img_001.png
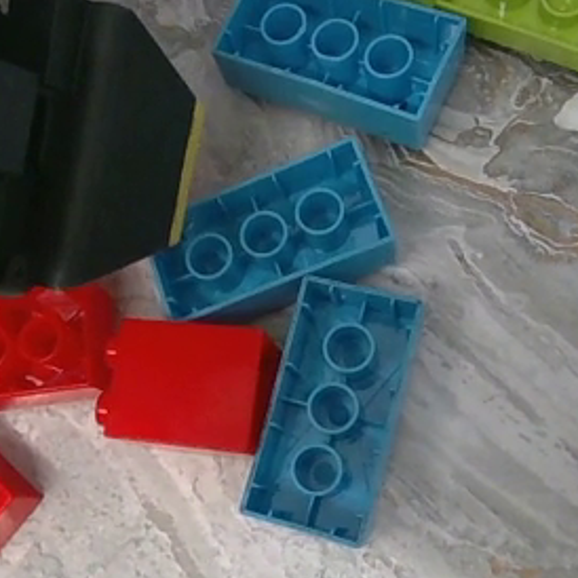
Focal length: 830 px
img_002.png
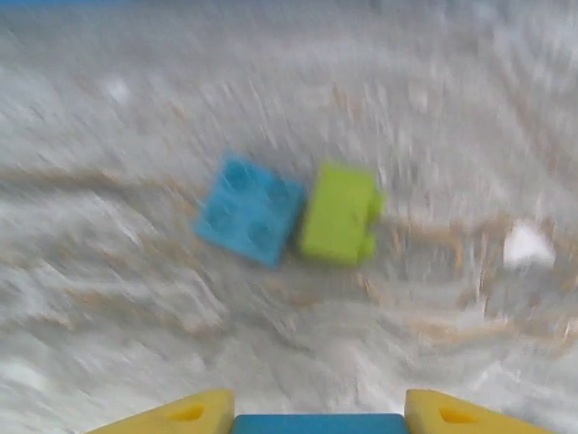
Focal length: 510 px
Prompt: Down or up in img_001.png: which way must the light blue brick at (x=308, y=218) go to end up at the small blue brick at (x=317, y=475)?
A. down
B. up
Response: A.

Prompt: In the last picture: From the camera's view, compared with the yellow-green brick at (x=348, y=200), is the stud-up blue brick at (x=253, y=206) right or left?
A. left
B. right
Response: A.

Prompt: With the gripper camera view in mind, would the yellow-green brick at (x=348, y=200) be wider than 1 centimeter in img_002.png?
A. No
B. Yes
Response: B.

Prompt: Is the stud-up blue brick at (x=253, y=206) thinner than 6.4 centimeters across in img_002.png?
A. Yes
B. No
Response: A.

